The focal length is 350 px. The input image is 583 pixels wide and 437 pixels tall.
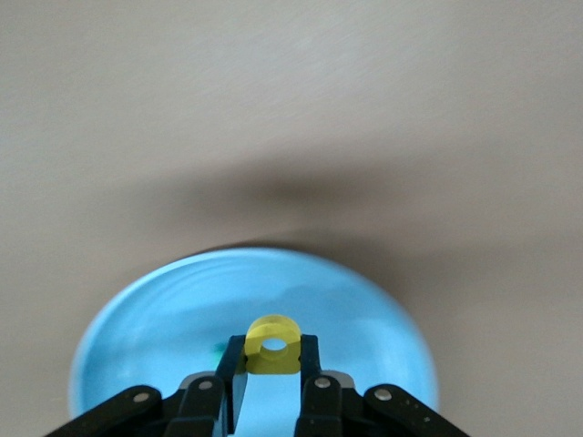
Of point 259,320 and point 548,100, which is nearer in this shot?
point 259,320

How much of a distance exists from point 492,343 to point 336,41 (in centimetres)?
19.4

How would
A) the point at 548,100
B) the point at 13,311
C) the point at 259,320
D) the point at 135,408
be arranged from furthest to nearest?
the point at 13,311 > the point at 548,100 > the point at 259,320 > the point at 135,408

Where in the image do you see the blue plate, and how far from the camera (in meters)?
(147, 319), 0.199 meters

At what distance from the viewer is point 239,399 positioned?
14.0 centimetres

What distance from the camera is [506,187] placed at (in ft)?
0.611

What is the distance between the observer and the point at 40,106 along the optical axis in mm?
175

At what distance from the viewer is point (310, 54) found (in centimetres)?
16.9

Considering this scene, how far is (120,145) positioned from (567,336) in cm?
27.7

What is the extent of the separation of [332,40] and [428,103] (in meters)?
0.057

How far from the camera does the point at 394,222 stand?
0.629 ft

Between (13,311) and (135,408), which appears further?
(13,311)

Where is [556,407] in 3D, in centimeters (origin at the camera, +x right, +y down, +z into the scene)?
(16.7, 11.8, 22.4)

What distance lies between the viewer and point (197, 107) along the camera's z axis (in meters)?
0.176

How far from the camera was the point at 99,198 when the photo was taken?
0.188 meters

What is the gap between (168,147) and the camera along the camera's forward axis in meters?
0.181

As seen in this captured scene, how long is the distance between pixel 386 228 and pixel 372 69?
8.2 cm

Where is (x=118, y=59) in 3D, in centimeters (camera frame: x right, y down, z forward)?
(-8.5, -7.9, 16.9)
